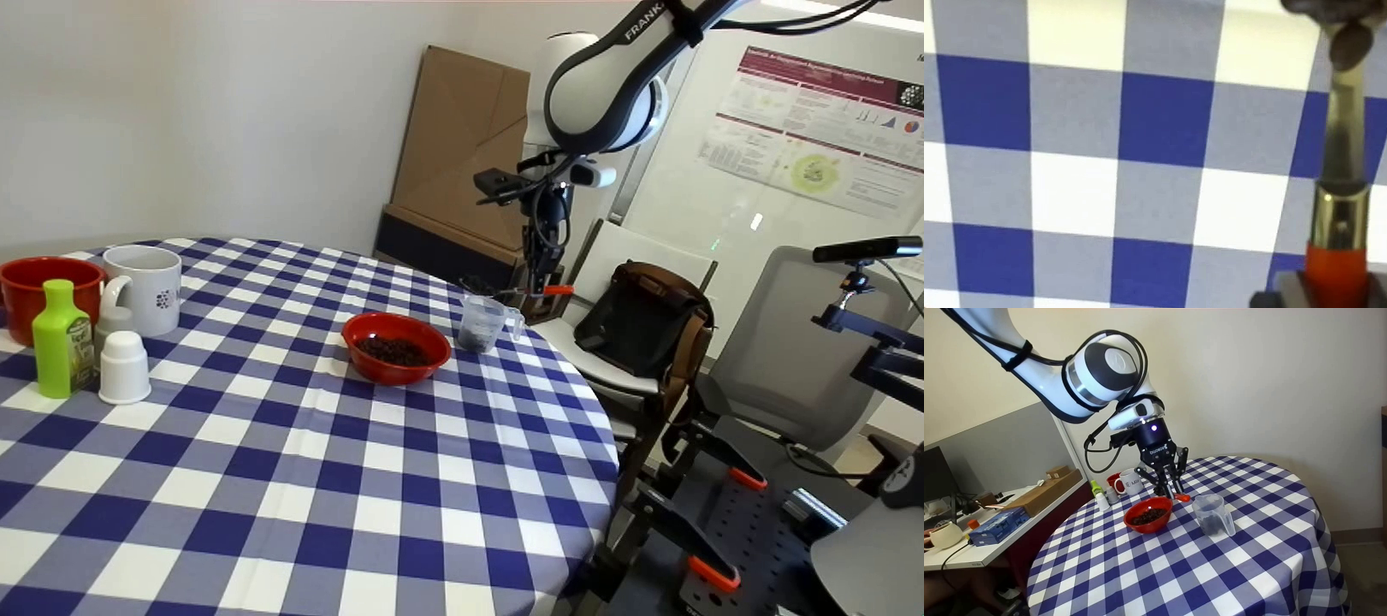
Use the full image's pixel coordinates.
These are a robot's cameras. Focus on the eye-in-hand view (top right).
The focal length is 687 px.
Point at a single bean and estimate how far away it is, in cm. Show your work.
Location: (1351, 48)
Edge pixels: (1336, 69), (1362, 25)
Size in pixels = √((1362 - 1336)² + (69 - 25)²) = 51 px
True size ≈ 1.1 cm
Depth = focal length · true size / size in pixels = 687 · 1.1 / 51 = 14.8 cm
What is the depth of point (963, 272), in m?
0.36
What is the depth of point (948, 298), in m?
0.37
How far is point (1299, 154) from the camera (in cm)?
32.6
